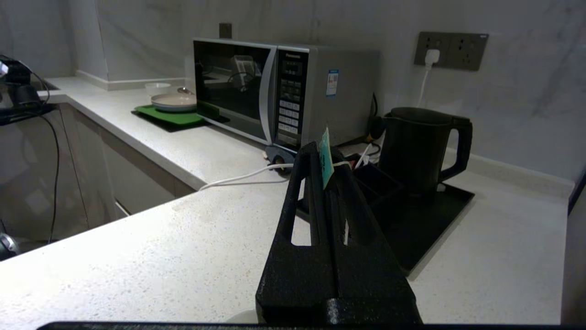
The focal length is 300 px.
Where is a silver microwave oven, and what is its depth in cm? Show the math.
Position in the image: (277, 90)
Edges: (278, 145), (284, 45)
Size in pixels = sqrt((284 - 278)**2 + (145 - 45)**2) = 100 px
Physical size ~ 24.1 cm
Distance = focal length * physical size / size in pixels = 300 * 24.1 / 100 = 72.3 cm
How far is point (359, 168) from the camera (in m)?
0.584
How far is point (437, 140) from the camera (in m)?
0.564
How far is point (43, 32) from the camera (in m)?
1.623
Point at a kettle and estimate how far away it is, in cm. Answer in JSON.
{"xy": [420, 127], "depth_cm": 55.0}
